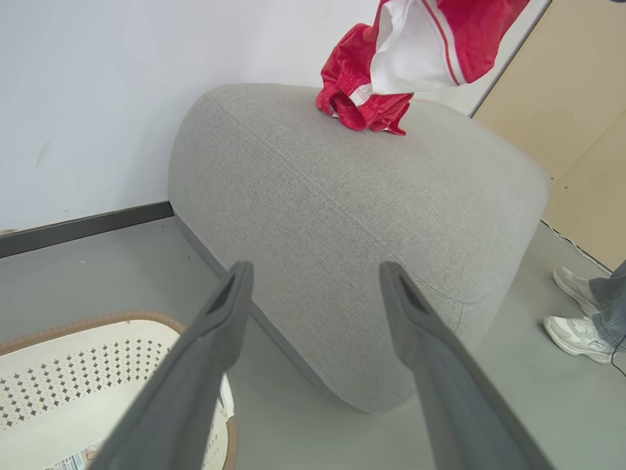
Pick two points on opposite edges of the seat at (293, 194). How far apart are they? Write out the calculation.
Real size ~ 52.9 cm
Endpoints: (180, 126), (495, 316)
Size in the image = sqrt((495 - 180)**2 + (316 - 126)**2) = 368 px
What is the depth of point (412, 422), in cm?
57.4
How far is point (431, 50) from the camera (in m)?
0.37
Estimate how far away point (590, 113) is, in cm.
132.9
